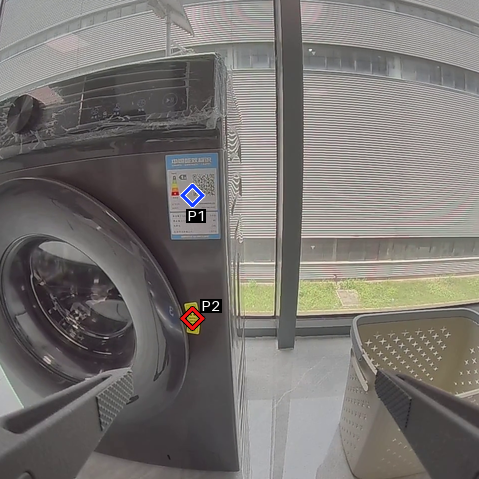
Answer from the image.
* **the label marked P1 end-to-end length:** 11.0 cm
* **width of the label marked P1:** 6.5 cm
